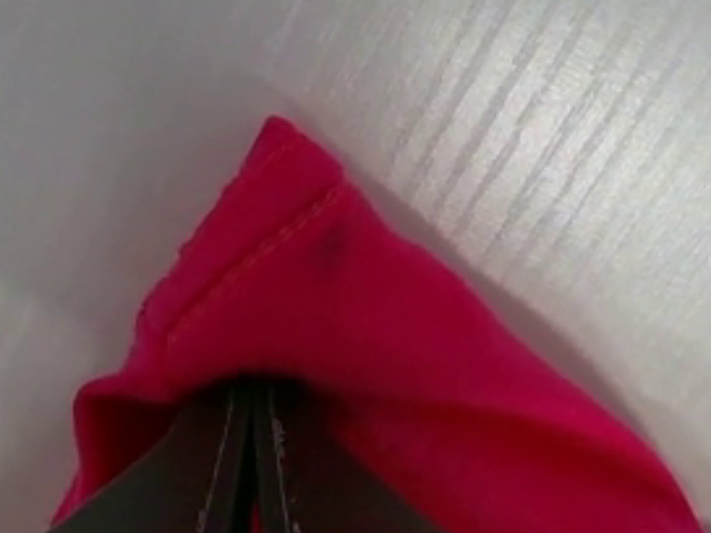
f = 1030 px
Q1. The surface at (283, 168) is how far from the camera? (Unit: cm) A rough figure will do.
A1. 13 centimeters

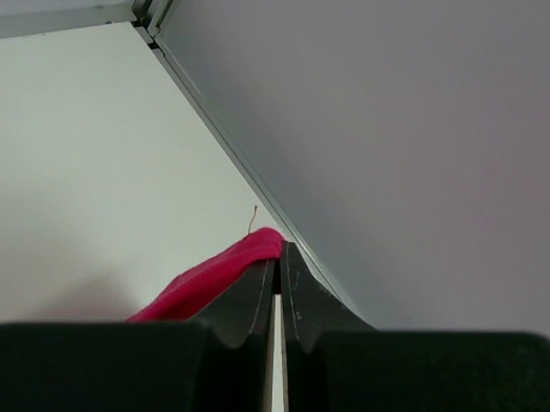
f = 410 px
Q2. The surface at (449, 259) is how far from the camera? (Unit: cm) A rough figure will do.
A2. 41 centimeters

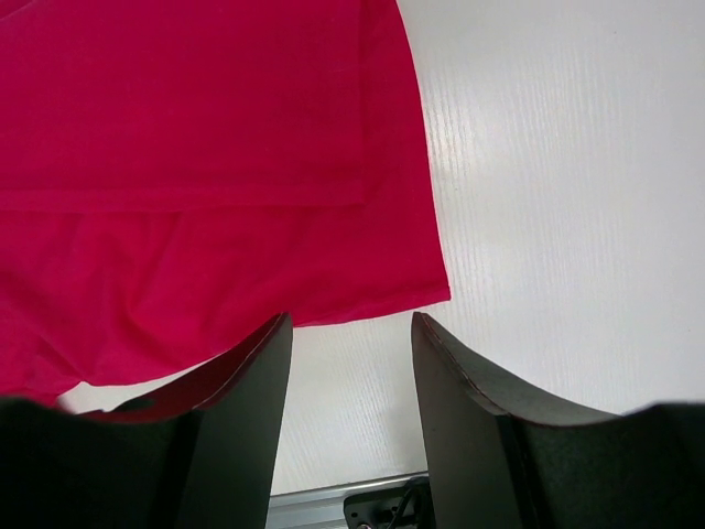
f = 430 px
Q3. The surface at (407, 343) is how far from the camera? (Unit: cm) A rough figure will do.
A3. 36 centimeters

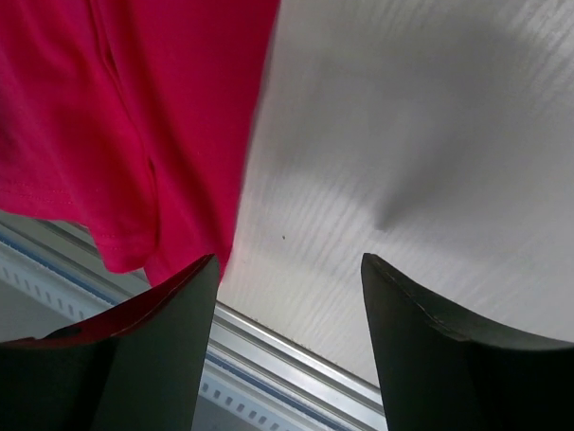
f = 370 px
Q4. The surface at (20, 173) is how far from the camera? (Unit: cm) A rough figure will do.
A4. 20 centimeters

